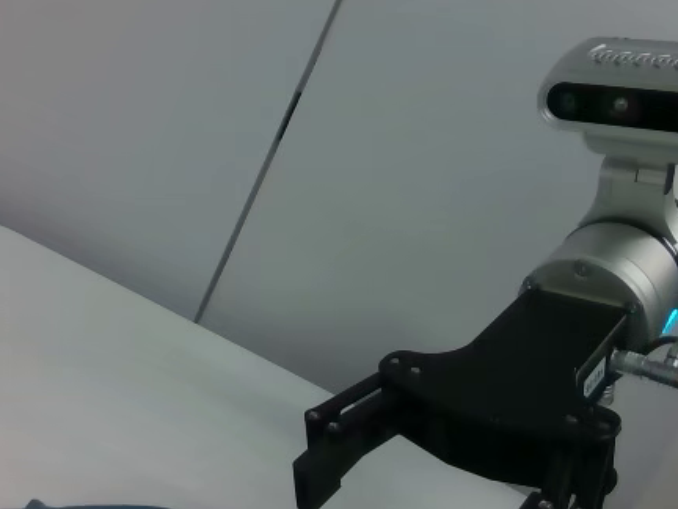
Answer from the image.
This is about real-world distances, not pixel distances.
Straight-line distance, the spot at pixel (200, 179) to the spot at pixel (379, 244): 16 cm.
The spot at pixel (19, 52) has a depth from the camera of 80 cm.
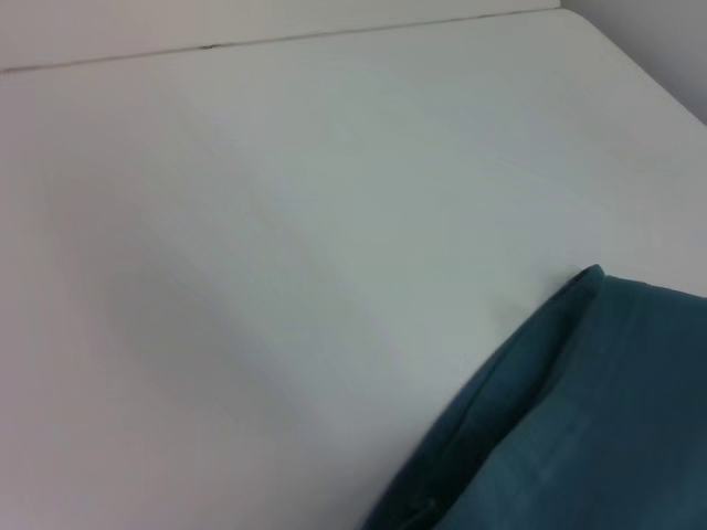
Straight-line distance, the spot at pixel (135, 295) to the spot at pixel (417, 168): 20 cm.
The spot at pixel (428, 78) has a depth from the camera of 48 cm.
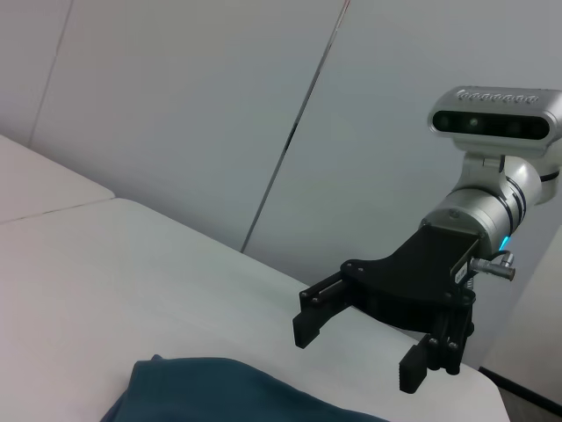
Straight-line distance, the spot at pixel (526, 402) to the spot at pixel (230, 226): 228 cm.
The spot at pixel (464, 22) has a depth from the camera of 69 cm.
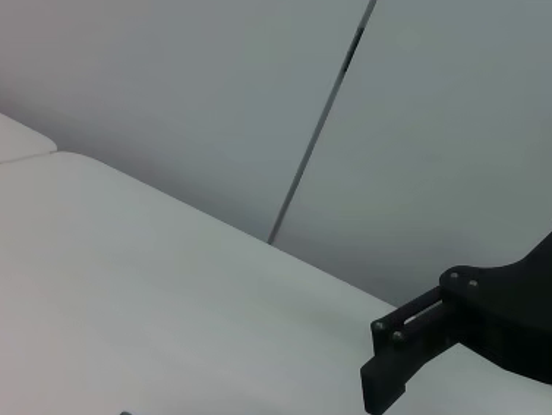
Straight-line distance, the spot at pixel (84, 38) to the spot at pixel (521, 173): 42 cm.
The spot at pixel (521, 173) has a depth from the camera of 74 cm.
